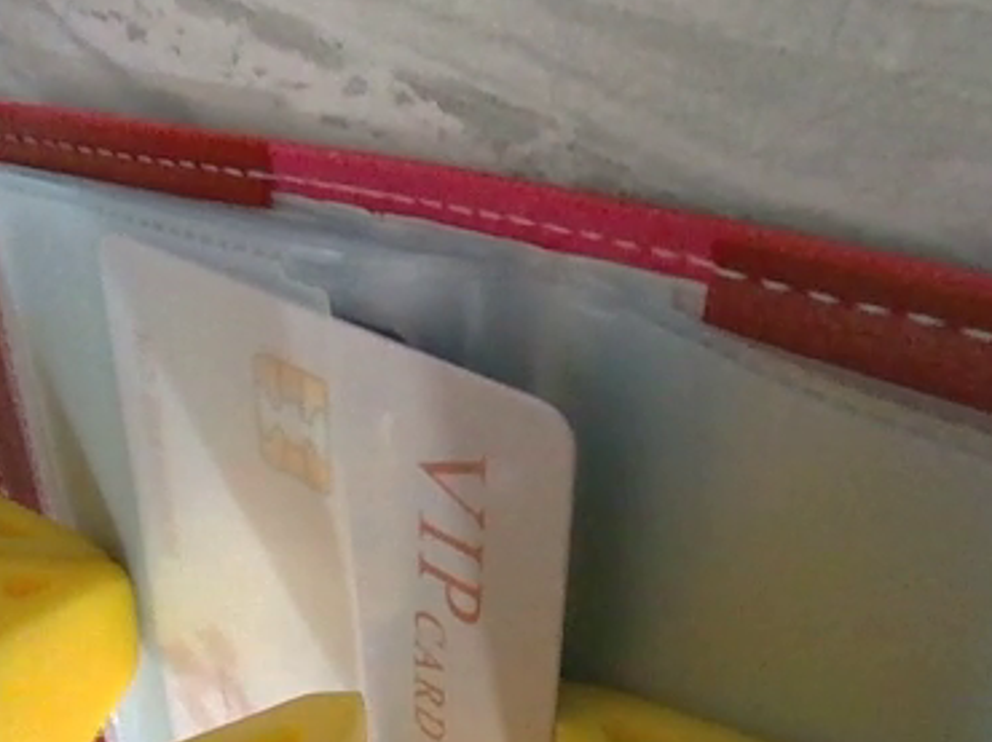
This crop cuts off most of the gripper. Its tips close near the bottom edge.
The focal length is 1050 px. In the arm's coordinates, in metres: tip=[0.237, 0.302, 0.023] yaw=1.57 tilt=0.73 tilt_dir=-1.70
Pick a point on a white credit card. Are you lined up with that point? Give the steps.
White credit card: pixel (443, 553)
Going straight down, the gripper lands at: (452, 734)
Error right in the picture ≈ 0.001 m
Error up in the picture ≈ 0.021 m
Picture right, in the arm's axes = (cos(yaw), sin(yaw)) = (cos(1.57), sin(1.57)) = (0.001, 1.000)
Picture up, in the arm's axes = (-sin(yaw), cos(yaw)) = (-1.000, 0.001)
Move = error right × picture right + error up × picture up = 0.001 × (0.001, 1.000) + 0.021 × (-1.000, 0.001) = (-0.021, 0.001) m
New position = tip + move = (0.237, 0.302) + (-0.021, 0.001) = (0.216, 0.303) m
Distance to move = √((-0.021)² + 0.001²) = 0.021 m
Lined up (within 0.02 m)? 0.021 ≥ 0.02, so no
